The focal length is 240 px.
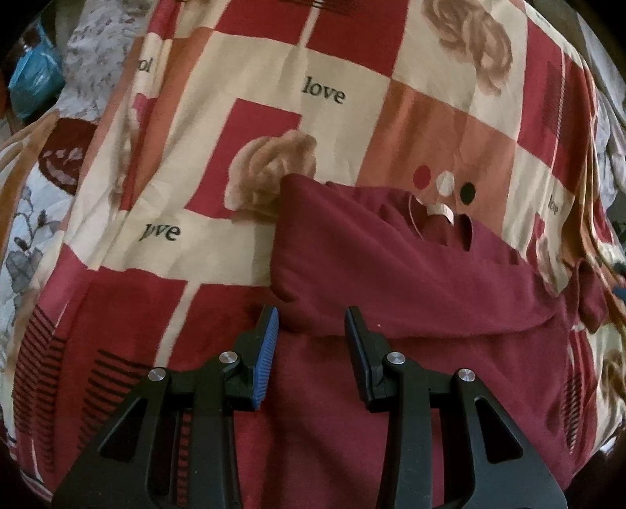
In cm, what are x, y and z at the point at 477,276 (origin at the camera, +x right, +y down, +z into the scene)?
(18.5, 2.1, 22.1)

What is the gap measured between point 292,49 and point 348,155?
0.169 meters

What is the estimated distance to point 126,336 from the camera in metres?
0.139

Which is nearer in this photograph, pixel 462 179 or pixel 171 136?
pixel 171 136

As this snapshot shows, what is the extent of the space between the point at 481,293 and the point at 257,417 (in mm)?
237

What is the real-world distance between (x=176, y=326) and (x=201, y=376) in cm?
11.0

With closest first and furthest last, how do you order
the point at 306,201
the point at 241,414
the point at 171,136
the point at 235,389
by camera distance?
the point at 235,389 < the point at 241,414 < the point at 306,201 < the point at 171,136

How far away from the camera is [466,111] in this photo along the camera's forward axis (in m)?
0.250

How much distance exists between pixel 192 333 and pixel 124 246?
0.129 m

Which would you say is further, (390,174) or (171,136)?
(390,174)

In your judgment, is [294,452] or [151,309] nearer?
[294,452]

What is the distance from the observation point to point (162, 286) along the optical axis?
17.4 centimetres

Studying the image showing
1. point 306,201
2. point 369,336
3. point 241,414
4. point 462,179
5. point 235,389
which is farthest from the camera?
point 462,179

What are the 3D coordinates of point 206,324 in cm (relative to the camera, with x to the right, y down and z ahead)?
(-7.6, 5.0, 16.1)

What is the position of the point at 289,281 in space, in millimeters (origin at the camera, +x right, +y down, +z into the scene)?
(-15, 17, 168)

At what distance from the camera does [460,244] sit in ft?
0.879

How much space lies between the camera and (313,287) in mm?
164

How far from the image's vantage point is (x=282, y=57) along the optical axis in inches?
9.13

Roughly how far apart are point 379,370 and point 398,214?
0.770ft

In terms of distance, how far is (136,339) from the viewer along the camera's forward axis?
140mm

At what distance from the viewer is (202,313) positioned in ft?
0.548

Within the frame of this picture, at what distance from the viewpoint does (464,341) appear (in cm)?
15.9

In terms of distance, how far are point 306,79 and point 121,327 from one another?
33.3 cm
